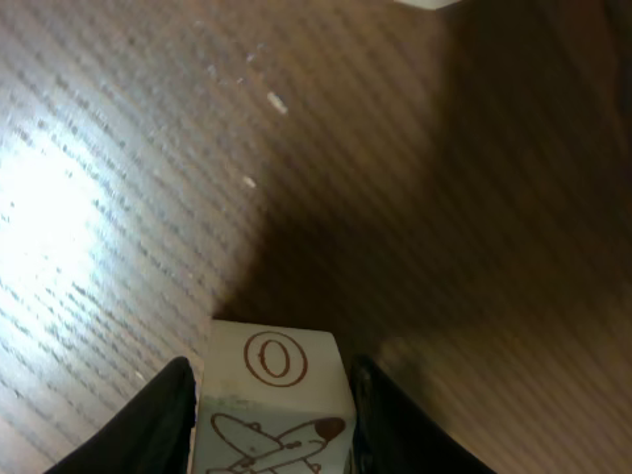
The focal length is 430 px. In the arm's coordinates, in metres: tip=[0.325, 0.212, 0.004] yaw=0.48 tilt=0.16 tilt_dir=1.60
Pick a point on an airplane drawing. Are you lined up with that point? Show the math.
Airplane drawing: pixel (277, 453)
Going straight down, the gripper lands at: (262, 392)
Offset right in the picture: about 0.002 m
Offset up in the picture: about -0.003 m
Picture right, in the arm's axes = (cos(yaw), sin(yaw)) = (cos(0.48), sin(0.48)) = (0.887, 0.462)
Picture up, in the arm's axes = (-sin(yaw), cos(yaw)) = (-0.462, 0.887)
Move = offset right * picture right + offset up * picture up = 0.002 * (0.887, 0.462) + (-0.003) * (-0.462, 0.887) = (0.003, -0.002) m
Goal = tip + move = (0.325, 0.212) + (0.003, -0.002) = (0.328, 0.210) m
Distance to move = sqrt(0.003^2 + (-0.002)^2) = 0.004 m
Lined up (within 0.02 m)? 0.004 < 0.02, so yes
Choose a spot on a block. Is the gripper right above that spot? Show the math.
Block: pixel (277, 407)
Going straight down, the gripper lands at: (262, 392)
Offset right in the picture: about 0.002 m
Offset up in the picture: about 0.007 m (measured in the arm's xy plane; from this camera angle, the point appears below the landing spot)
Picture right, in the arm's axes = (cos(yaw), sin(yaw)) = (cos(0.48), sin(0.48)) = (0.887, 0.462)
Picture up, in the arm's axes = (-sin(yaw), cos(yaw)) = (-0.462, 0.887)
Move = offset right * picture right + offset up * picture up = 0.002 * (0.887, 0.462) + 0.007 * (-0.462, 0.887) = (-0.001, 0.007) m
Goal = tip + move = (0.325, 0.212) + (-0.001, 0.007) = (0.324, 0.219) m
Distance to move = sqrt((-0.001)^2 + 0.007^2) = 0.007 m
Lined up (within 0.02 m)? 0.007 < 0.02, so yes
